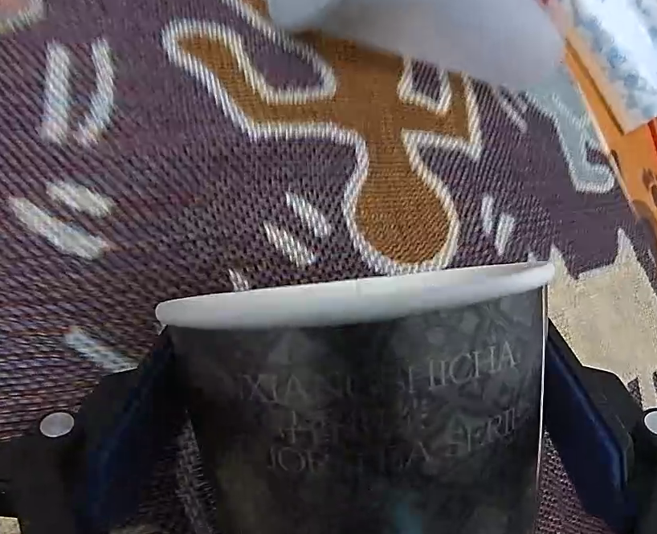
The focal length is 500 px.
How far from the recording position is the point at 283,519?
0.279ft

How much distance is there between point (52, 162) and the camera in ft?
0.449

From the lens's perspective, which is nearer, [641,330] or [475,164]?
[475,164]

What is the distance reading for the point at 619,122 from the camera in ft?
1.176

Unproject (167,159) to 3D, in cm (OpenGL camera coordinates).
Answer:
(-5.5, 3.5, -15.7)

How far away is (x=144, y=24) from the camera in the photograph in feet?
0.542

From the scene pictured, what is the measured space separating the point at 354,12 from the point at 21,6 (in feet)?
0.431

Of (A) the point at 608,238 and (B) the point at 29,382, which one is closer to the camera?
(B) the point at 29,382

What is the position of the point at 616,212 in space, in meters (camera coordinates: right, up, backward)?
(0.194, 0.032, -0.292)

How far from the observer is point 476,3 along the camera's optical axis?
192 millimetres

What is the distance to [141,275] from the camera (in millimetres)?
144

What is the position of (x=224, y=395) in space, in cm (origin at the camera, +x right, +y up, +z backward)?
(-1.9, -2.3, -8.6)

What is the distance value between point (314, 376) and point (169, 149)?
0.111 metres

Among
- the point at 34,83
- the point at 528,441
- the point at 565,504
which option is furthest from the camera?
the point at 565,504

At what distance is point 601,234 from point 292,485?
269mm

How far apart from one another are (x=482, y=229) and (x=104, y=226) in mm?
163

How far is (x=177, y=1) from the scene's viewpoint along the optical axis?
6.89 inches

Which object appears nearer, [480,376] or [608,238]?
[480,376]

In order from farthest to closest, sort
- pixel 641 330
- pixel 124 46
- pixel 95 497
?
1. pixel 641 330
2. pixel 124 46
3. pixel 95 497

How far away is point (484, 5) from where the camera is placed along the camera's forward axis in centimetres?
19.5

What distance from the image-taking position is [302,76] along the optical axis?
19.6cm

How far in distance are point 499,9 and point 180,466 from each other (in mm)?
232

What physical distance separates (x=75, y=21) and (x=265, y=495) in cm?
16.9
